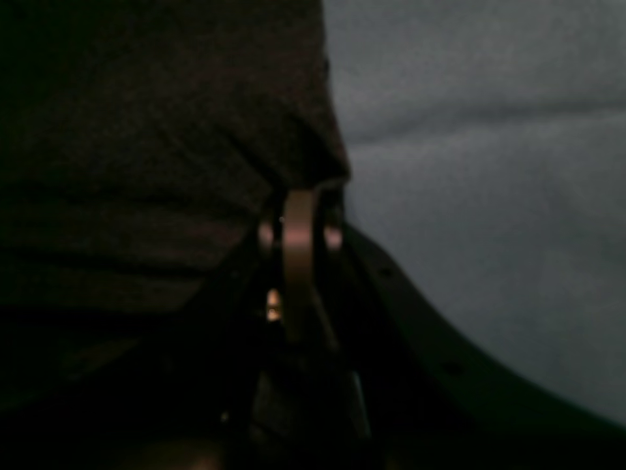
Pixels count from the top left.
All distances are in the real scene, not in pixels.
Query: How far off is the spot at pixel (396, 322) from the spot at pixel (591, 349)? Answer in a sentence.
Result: The Euclidean distance from the spot at pixel (591, 349) to the spot at pixel (396, 322) measures 9.1 centimetres.
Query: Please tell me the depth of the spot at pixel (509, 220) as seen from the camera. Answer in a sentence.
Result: The range from the camera to the spot at pixel (509, 220) is 12.0 centimetres.
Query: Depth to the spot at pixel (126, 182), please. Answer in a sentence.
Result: The camera sees the spot at pixel (126, 182) at a depth of 14.1 centimetres.
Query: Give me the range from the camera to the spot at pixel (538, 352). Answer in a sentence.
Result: The estimated depth of the spot at pixel (538, 352) from the camera is 11.9 centimetres.
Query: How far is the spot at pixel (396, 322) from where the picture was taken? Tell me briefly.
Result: The spot at pixel (396, 322) sits 6.7 centimetres from the camera.
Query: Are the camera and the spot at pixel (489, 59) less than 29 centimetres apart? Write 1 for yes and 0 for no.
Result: 1
